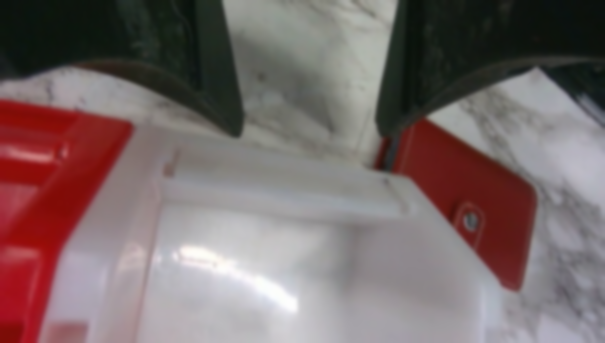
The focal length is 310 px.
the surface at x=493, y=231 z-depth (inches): 7.0
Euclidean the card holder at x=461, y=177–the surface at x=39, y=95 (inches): 8.3
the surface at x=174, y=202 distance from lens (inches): 5.5
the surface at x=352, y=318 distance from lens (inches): 6.2
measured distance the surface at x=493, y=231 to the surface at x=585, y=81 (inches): 7.4
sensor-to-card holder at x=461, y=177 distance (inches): 6.9
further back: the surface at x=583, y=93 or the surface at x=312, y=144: surface at x=583, y=93
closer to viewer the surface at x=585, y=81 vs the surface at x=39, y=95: surface at x=39, y=95
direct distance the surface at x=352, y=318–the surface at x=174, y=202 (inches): 4.2
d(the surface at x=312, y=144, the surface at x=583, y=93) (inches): 10.2
